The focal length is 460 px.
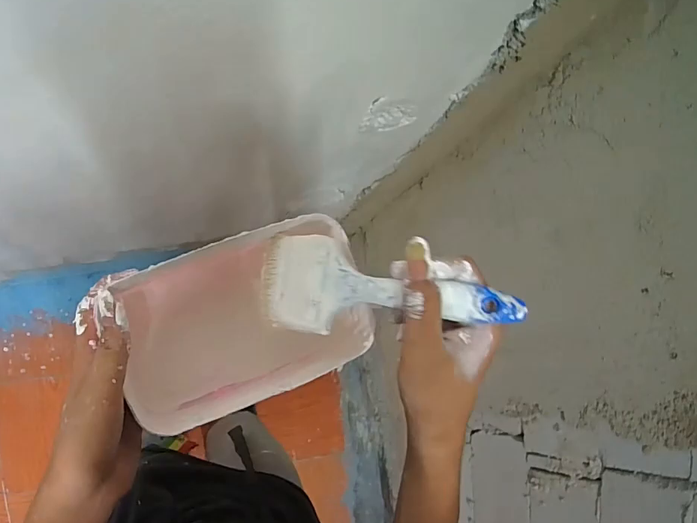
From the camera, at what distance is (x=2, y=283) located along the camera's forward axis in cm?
111.5

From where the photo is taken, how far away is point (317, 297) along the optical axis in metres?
0.30

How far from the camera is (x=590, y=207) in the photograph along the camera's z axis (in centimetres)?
66.3

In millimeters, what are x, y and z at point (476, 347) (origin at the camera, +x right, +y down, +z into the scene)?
(81, 49, 278)

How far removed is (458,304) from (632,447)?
0.56 metres

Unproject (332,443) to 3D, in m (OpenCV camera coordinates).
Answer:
(-0.033, 0.553, 1.350)

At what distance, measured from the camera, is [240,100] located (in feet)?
2.14

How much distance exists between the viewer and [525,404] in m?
0.84

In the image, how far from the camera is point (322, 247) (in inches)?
12.40

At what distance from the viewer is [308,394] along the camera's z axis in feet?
4.32

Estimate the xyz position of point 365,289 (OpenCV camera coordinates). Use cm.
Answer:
(1.1, 1.8, 30.0)

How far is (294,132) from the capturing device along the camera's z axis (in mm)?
762

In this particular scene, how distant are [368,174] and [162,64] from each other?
21.33 inches

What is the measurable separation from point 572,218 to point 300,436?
97.5 cm

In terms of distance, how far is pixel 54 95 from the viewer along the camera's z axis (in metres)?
0.50
